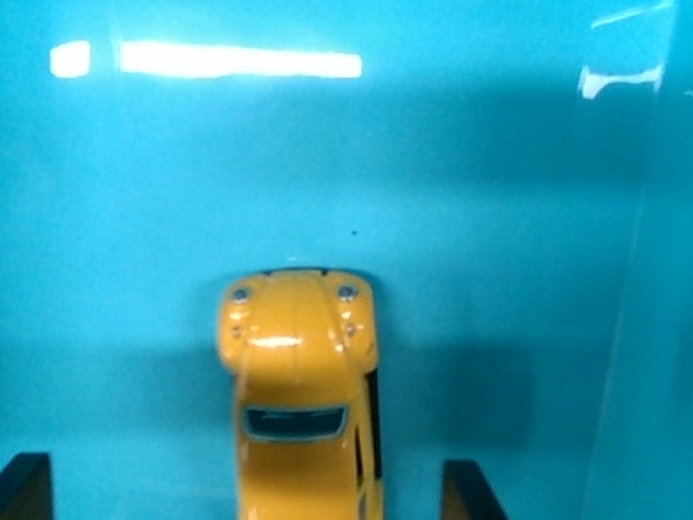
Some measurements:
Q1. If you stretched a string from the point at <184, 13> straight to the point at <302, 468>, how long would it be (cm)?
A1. It's about 13.7 centimeters.

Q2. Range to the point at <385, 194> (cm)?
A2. The depth is 20.8 centimeters.

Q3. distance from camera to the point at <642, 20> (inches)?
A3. That's 7.7 inches.

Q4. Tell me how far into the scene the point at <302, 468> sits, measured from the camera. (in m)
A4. Somewhere near 0.193 meters.

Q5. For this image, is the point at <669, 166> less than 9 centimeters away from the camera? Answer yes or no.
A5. no

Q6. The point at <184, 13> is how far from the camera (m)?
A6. It's roughly 0.198 meters from the lens.

